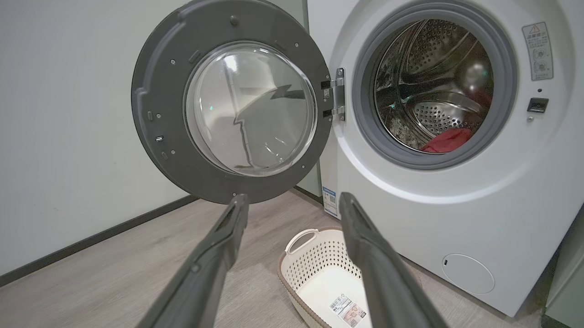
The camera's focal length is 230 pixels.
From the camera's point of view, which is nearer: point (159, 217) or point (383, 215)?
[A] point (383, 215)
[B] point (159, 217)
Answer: A
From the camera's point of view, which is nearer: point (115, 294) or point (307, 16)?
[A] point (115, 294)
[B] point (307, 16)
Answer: B
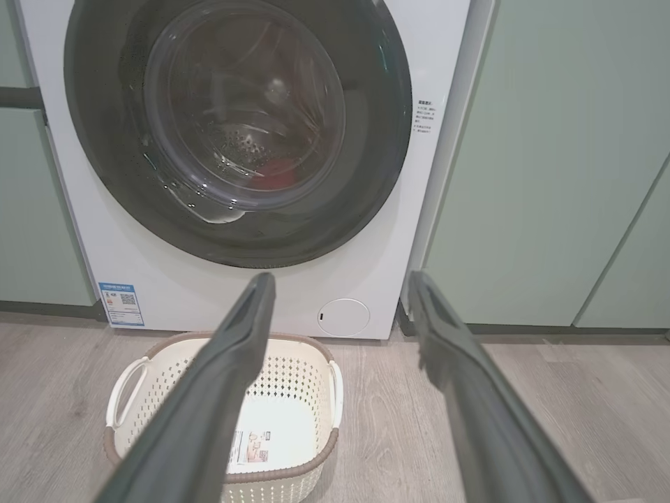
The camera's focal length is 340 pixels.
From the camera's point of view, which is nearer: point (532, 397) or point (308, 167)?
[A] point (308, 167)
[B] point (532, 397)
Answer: A
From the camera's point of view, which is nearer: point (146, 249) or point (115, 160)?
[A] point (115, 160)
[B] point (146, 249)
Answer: A
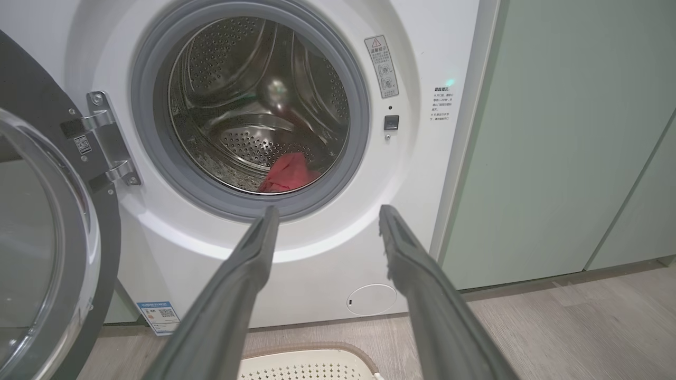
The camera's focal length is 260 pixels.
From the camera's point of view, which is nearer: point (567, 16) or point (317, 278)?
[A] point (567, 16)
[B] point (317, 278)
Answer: A
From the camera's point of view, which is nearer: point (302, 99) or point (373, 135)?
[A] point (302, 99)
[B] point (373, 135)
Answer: B
